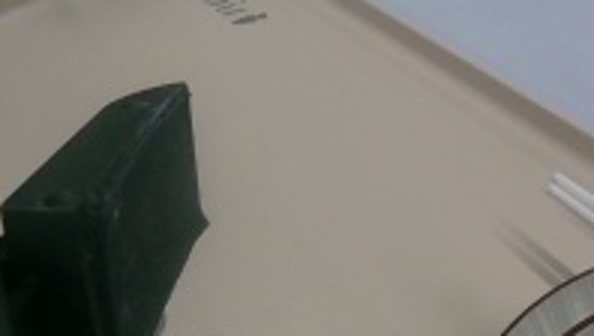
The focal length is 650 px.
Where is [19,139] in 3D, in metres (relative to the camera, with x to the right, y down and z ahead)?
(-0.134, -0.014, 0.336)

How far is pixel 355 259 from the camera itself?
0.798 feet

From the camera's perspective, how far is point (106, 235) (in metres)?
0.08

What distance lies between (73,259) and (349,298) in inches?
6.51

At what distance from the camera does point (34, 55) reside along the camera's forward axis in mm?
392

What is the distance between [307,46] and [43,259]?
0.29 m

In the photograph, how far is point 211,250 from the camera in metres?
0.26

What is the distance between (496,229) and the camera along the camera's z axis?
0.24 metres

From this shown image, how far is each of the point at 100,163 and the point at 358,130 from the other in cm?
21.9

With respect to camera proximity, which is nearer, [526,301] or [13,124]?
[526,301]

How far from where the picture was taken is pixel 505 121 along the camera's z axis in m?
0.28

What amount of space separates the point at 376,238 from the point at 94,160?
175 mm

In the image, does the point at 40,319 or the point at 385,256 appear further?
the point at 385,256

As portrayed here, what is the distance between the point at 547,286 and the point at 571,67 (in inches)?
5.47

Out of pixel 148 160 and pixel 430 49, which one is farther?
pixel 430 49

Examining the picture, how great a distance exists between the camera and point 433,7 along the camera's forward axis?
0.37 metres

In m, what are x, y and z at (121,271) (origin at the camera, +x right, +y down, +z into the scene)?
(-0.020, 0.012, 0.081)

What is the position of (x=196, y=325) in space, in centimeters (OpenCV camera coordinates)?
(-3.4, 5.5, 23.6)

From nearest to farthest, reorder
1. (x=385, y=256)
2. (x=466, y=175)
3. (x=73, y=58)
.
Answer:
(x=385, y=256) < (x=466, y=175) < (x=73, y=58)

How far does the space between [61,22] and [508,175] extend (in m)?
0.29

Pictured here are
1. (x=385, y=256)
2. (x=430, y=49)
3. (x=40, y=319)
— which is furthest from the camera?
(x=430, y=49)

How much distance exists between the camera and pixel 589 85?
0.30 m

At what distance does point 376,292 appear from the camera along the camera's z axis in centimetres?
23.1
